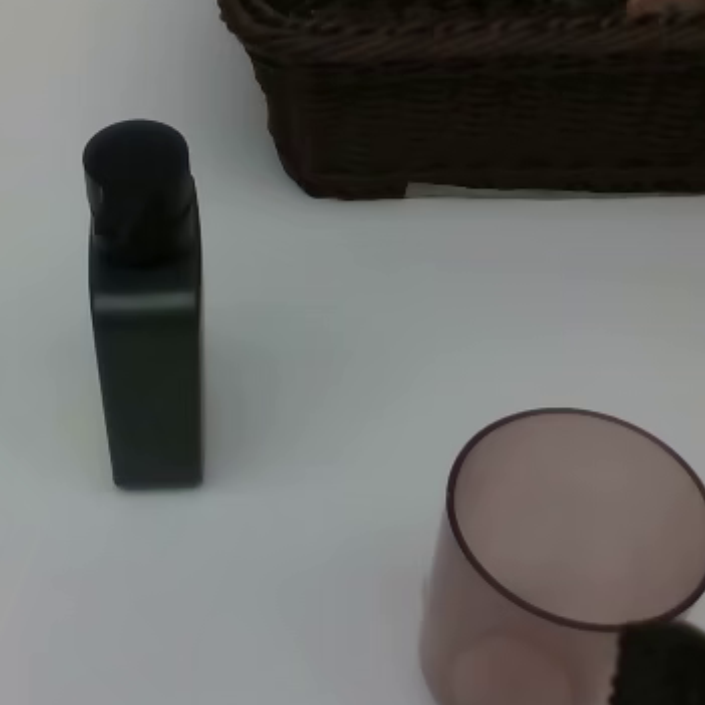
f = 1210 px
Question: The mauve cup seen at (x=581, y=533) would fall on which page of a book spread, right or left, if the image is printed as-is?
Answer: Right

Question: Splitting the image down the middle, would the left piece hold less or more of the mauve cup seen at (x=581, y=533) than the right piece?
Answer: Less

